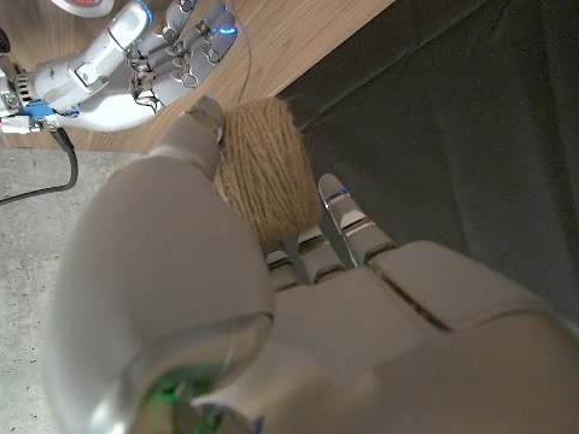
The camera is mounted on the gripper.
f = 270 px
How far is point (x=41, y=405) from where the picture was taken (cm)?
58.2 cm
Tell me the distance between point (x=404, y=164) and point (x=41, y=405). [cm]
94.4 cm
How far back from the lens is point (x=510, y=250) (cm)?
32.7 cm
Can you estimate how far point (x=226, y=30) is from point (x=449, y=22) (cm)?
27.5 cm
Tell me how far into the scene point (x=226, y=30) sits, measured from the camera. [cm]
25.1 cm
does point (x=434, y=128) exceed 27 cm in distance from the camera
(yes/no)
yes
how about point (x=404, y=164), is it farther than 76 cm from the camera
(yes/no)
no
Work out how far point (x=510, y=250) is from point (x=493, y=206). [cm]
4.6 cm
